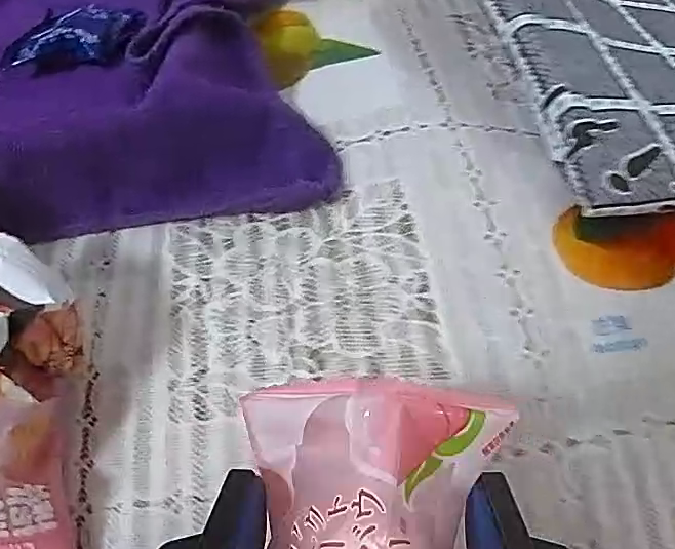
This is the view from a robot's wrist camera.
Would the spot at 153,474 be farther from the viewpoint than the spot at 354,15? (yes/no)
no
What is the Euclidean distance between the spot at 611,154 and the spot at 409,482? Tell me briefly.
Around 12.9 cm.
Given the spot at 409,482 and the spot at 105,134, return the one closer to the camera. Tell me briefly.
It looks like the spot at 409,482 is nearer.
Length of the straight line joining the spot at 153,474 and the spot at 105,134? Tell me briefly.
Around 10.1 cm.
Let me know whether the spot at 36,441 is farther from the camera than 9 cm. (yes/no)
yes
What is the depth value of the spot at 652,367? Tell me briefly.
Roughly 15.9 cm from the viewpoint.
Give me the direct distance from the spot at 36,441 to the spot at 354,15. Tell me briefly.
roughly 22.7 cm
